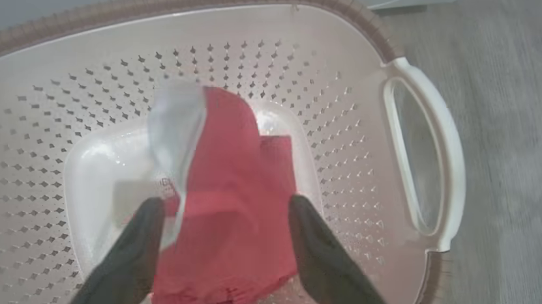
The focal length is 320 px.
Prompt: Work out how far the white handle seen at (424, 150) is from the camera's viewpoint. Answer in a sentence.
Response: Seen from the camera, the white handle seen at (424, 150) lies at a depth of 38.3 centimetres.

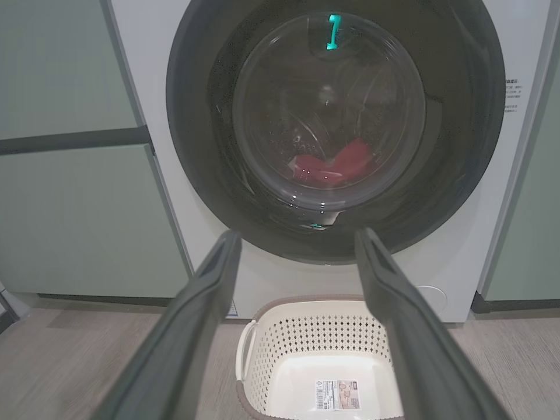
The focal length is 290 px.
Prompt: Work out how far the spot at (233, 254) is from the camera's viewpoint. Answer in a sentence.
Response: Seen from the camera, the spot at (233, 254) lies at a depth of 10.2 centimetres.

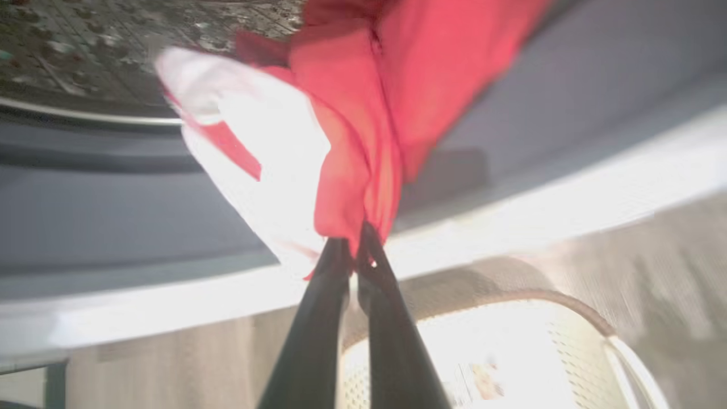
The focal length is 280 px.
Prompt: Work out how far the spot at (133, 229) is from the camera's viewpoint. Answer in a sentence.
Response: Seen from the camera, the spot at (133, 229) lies at a depth of 14.8 centimetres.

